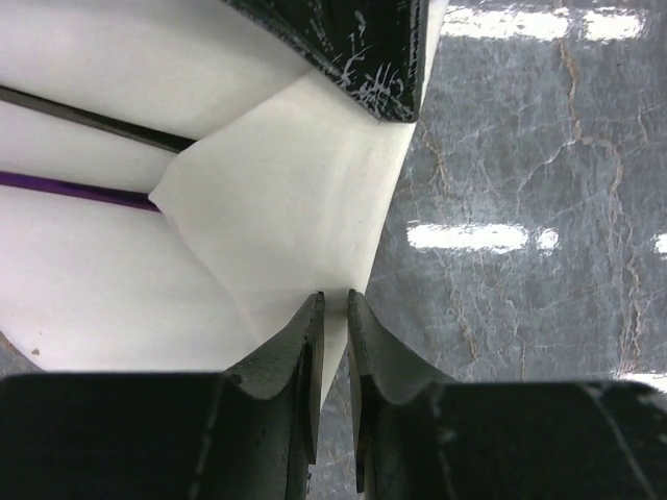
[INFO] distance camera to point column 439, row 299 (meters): 0.152
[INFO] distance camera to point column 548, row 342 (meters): 0.157
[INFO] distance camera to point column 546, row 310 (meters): 0.152
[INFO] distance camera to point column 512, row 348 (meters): 0.158
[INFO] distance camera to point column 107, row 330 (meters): 0.158
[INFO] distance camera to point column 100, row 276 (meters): 0.151
